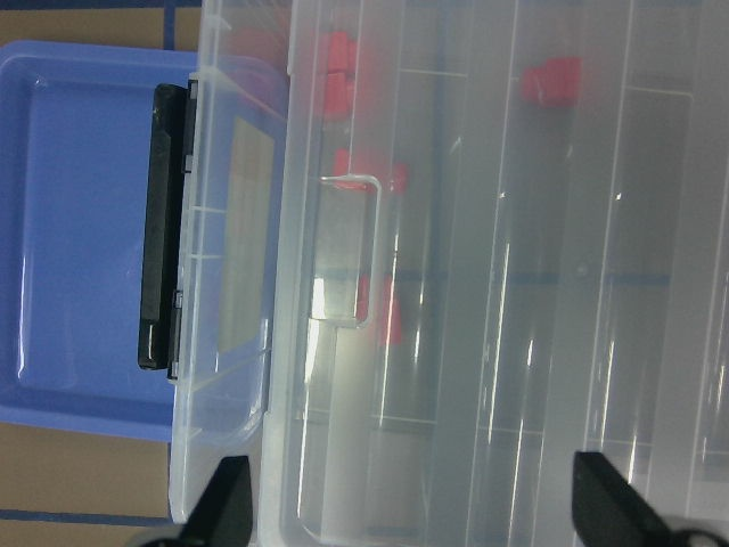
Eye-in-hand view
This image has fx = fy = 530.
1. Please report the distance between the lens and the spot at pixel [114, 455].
About 46.9 centimeters from the camera.
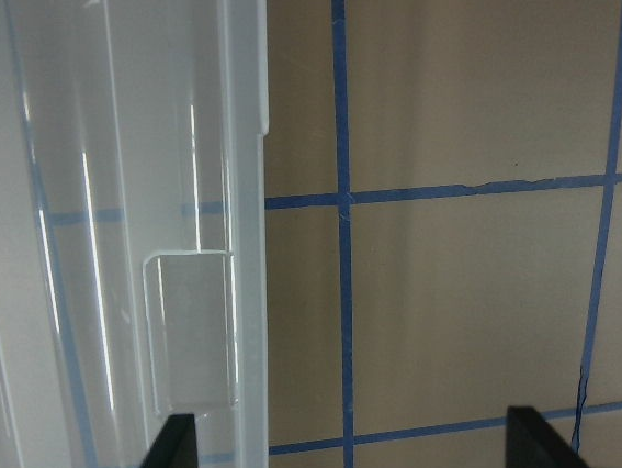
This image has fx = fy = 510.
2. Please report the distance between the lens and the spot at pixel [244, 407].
About 25.6 centimeters from the camera.
